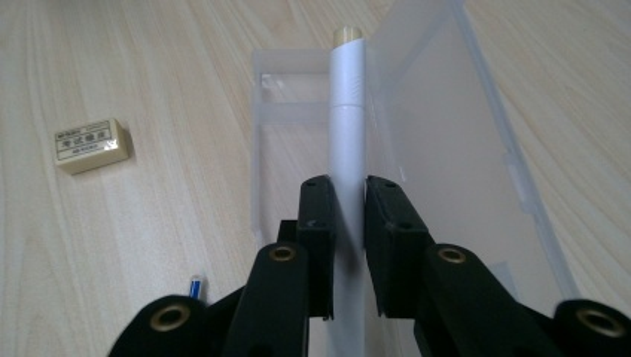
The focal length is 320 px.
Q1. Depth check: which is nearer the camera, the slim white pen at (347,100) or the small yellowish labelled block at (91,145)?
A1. the slim white pen

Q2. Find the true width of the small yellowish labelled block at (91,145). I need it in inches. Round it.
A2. about 1 inch

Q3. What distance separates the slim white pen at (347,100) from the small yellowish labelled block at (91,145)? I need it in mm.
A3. about 151 millimetres

